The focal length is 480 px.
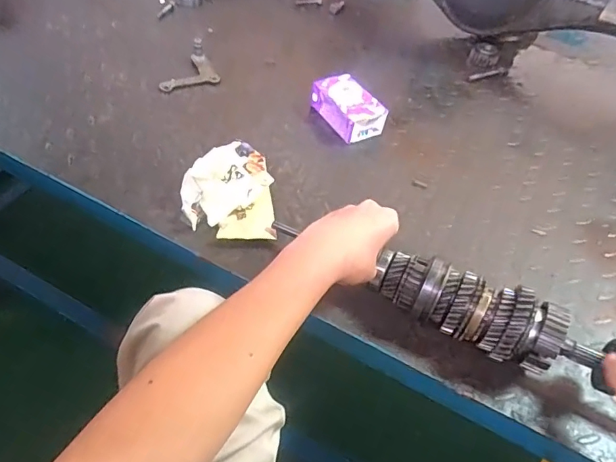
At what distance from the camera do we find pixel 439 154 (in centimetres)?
71.6

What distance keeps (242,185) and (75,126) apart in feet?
0.897

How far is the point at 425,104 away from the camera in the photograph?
0.792m

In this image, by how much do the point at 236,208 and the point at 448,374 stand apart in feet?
0.987

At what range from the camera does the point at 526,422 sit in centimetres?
46.6

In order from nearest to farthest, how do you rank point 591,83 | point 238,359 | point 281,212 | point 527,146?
point 238,359
point 281,212
point 527,146
point 591,83

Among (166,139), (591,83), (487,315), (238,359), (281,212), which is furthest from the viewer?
(591,83)

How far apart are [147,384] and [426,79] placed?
716 millimetres

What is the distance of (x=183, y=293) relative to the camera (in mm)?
410

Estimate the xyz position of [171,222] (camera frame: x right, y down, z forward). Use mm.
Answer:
(-164, -10, 569)

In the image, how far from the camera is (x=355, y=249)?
0.436 m

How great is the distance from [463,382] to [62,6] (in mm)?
915

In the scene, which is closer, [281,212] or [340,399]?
[281,212]

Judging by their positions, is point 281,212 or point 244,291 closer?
point 244,291

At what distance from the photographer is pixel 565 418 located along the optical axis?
0.473 m

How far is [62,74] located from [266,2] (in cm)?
44.2

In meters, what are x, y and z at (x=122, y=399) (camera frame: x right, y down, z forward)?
(-0.125, 0.113, 0.312)

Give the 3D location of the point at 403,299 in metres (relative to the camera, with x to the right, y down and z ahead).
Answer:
(0.097, 0.070, 0.492)

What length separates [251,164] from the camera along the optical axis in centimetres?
60.4

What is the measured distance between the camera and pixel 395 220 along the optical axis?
468 mm

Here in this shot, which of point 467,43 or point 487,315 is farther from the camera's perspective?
point 467,43

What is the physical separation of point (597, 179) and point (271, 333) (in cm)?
59.9

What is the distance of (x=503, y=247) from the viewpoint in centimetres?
61.1
